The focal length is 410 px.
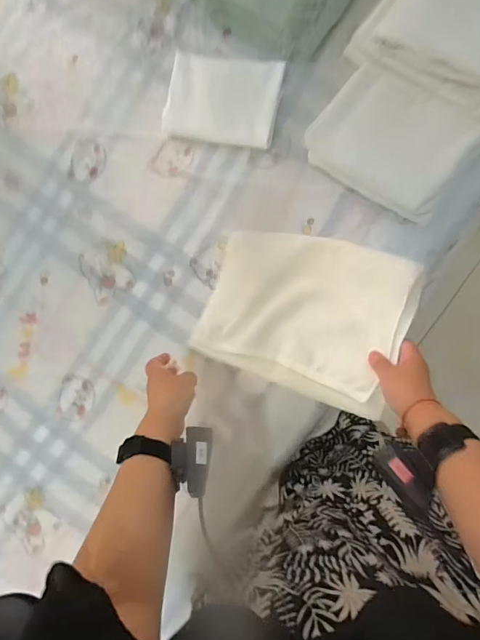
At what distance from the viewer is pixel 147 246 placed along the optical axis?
30.56 inches

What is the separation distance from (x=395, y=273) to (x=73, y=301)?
593 mm

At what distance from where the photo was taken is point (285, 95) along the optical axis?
73.6cm

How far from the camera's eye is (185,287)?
0.76m

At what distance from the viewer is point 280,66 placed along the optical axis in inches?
28.32

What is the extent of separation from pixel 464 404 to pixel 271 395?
0.74 meters

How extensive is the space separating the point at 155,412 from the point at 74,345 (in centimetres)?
38.1

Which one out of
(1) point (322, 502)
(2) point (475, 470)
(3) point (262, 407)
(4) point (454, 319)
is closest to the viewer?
(2) point (475, 470)

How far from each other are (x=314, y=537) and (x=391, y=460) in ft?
0.50

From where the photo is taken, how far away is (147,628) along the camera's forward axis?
0.33m

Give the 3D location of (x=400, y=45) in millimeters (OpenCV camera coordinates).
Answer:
(261, -446, 666)

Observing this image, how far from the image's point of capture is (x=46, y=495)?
0.79m

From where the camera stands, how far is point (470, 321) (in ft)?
3.74

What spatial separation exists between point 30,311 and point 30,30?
22.46 inches

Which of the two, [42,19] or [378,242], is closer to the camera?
[378,242]

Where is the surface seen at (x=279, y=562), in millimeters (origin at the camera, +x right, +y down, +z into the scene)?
(46, 280, 467)

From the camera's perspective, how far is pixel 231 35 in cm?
76.2

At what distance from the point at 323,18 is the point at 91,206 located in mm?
537

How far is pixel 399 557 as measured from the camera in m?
0.51

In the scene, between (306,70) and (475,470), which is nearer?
(475,470)

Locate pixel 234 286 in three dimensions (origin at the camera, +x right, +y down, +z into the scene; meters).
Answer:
(-0.009, -0.056, 0.693)

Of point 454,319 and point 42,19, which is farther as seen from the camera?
point 454,319

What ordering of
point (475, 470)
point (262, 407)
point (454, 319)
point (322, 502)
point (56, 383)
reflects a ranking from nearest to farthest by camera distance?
point (475, 470), point (322, 502), point (262, 407), point (56, 383), point (454, 319)
